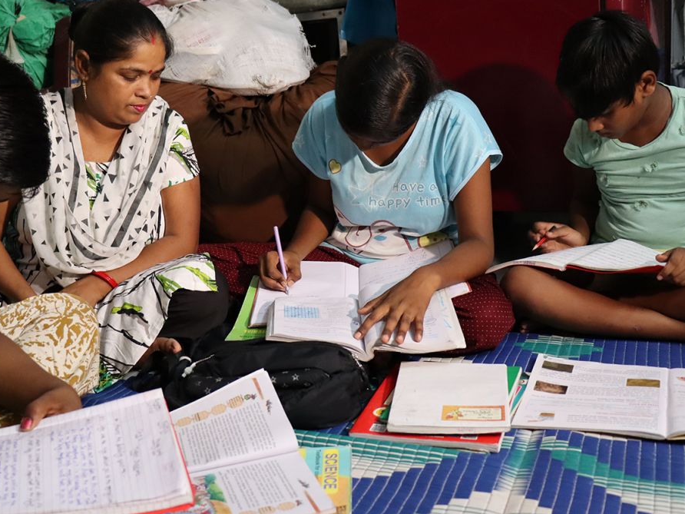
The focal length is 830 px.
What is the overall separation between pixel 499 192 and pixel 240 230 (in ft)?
2.45

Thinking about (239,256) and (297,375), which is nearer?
(297,375)

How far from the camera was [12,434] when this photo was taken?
1.04 meters

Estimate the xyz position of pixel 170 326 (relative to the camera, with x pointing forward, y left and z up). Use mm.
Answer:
(1888, 395, -159)

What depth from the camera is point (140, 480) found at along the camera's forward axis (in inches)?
37.5

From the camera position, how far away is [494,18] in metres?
2.28

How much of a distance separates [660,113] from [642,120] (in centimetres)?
4

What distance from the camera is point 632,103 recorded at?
6.22 ft

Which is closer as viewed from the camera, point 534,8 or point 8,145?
point 8,145

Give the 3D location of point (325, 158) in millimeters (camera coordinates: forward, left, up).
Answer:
(2019, 43, 239)

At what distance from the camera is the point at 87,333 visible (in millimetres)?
1516

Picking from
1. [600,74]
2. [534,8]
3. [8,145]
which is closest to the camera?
[8,145]

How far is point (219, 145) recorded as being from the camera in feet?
7.69

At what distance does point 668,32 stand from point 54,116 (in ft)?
7.21

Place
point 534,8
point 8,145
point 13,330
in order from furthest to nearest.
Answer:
point 534,8 → point 13,330 → point 8,145

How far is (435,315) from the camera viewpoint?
1.72 metres

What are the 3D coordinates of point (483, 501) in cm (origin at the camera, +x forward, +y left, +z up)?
(132, -22, -38)

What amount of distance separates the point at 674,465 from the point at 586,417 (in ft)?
0.55

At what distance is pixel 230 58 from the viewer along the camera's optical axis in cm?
247

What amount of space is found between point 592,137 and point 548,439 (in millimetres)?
873

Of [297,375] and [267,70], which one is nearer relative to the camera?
[297,375]

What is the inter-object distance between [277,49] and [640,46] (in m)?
1.08

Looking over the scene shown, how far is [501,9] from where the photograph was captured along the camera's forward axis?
226 centimetres
